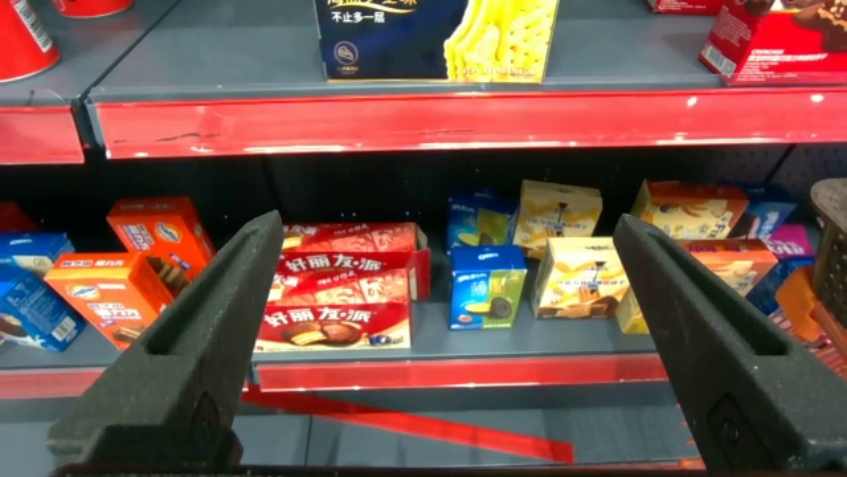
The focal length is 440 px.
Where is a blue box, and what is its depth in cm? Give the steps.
Pixel: (490, 266)
Opposite edges: (453, 287), (522, 287)
Size in pixels = 522 - 453 = 69 px
True size ≈ 9.5 cm
Depth = focal length × true size / size in pixels = 440 × 9.5 / 69 = 60.6 cm
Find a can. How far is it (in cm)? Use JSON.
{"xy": [33, 51], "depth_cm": 33.4}
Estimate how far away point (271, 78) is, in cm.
33.0
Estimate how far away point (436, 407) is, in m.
0.942
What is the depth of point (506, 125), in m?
0.332
